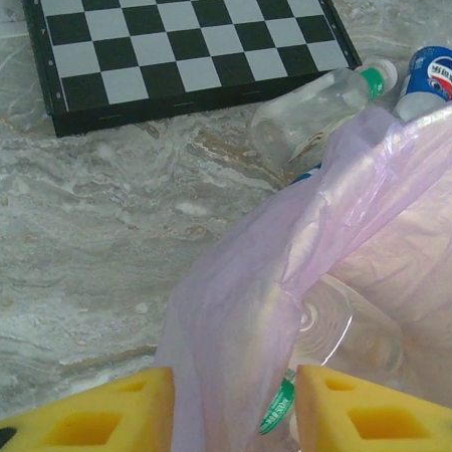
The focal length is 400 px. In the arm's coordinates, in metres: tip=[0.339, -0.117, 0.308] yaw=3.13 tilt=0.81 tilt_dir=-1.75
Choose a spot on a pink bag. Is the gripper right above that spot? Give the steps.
Pink bag: at (424, 219)
Spot straight below the gripper: (233, 387)
Error right in the picture ~ 0.111 m
Error up in the picture ~ 0.080 m
Picture right, in the arm's axes = (cos(yaw), sin(yaw)) = (cos(3.13), sin(3.13)) = (-1.000, 0.012)
Picture up, in the arm's axes = (-sin(yaw), cos(yaw)) = (-0.012, -1.000)
Move = error right * picture right + error up * picture up = 0.111 * (-1.000, 0.012) + 0.080 * (-0.012, -1.000) = (-0.112, -0.079) m
New position = tip + move = (0.339, -0.117) + (-0.112, -0.079) = (0.227, -0.196) m
Length of the move = sqrt((-0.112)**2 + (-0.079)**2) = 0.137 m
Lined up (within 0.02 m)? 0.137 >= 0.02, so no
